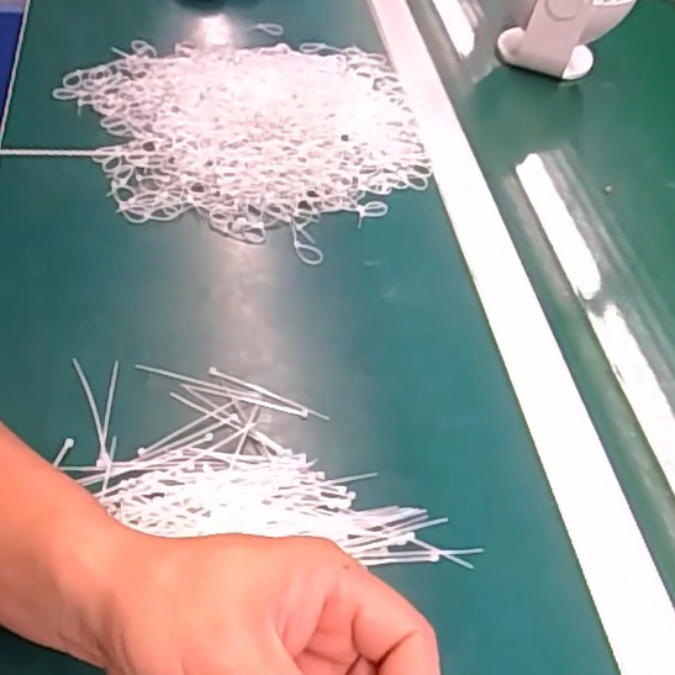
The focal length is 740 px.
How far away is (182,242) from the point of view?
1.766ft

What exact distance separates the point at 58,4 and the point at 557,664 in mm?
752

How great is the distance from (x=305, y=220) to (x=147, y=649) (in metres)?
0.391

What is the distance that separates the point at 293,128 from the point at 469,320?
226 mm

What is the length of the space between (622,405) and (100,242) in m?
0.366

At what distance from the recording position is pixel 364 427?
0.447 m

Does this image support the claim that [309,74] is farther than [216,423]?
Yes

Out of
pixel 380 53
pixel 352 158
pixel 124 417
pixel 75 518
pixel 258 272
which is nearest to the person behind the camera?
pixel 75 518

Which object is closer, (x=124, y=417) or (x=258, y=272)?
(x=124, y=417)

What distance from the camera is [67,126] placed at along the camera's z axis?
62.1cm

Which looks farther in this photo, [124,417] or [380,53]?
[380,53]

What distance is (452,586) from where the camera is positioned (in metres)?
0.382

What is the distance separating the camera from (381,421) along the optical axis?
454mm

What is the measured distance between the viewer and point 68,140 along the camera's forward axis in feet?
2.003

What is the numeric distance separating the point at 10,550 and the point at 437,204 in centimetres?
43.6

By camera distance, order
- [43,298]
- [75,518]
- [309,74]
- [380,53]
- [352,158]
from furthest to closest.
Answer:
[380,53]
[309,74]
[352,158]
[43,298]
[75,518]

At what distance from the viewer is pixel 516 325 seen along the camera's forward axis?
24.94 inches

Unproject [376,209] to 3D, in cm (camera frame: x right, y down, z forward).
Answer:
(2.8, -9.7, 59.5)

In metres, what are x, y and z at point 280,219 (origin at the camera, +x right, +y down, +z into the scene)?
(-0.044, -0.087, 0.567)

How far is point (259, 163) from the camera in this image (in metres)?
0.594

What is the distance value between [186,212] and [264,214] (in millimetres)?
58

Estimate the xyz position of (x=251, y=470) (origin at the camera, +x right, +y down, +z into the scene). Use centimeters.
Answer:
(-4.9, 7.4, 40.4)

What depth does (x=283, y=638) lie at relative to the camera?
9.27 inches
